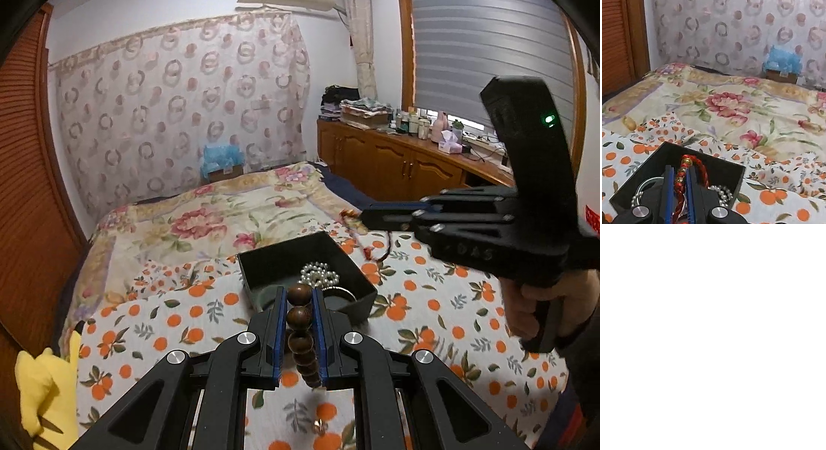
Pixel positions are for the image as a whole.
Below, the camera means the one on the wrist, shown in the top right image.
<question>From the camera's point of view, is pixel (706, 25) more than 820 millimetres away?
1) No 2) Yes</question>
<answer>2</answer>
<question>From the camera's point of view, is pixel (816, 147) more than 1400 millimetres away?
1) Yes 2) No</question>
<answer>2</answer>
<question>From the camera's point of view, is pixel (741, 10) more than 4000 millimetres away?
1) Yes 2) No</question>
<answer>2</answer>
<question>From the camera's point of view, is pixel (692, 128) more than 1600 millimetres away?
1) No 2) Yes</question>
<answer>1</answer>
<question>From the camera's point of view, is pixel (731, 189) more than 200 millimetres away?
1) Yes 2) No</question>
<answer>1</answer>
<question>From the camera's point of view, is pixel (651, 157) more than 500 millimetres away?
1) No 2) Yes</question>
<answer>1</answer>
